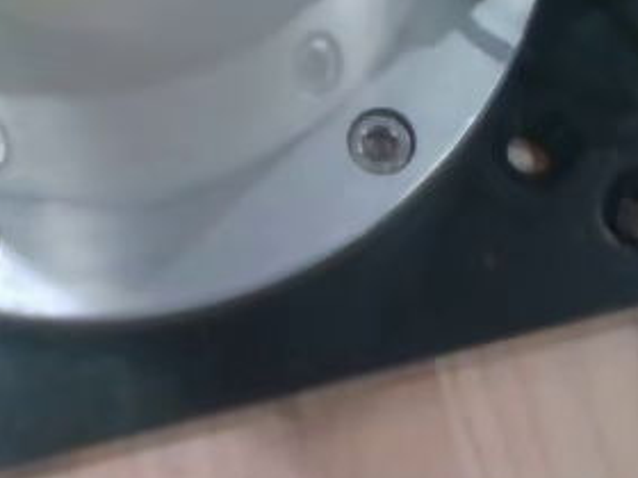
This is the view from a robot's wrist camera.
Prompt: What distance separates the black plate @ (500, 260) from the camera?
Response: Its depth is about 7.3 inches.

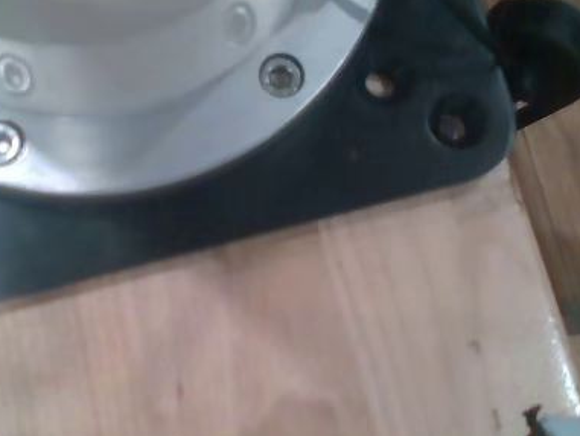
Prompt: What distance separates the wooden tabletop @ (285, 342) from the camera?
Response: Its depth is about 7.3 inches.

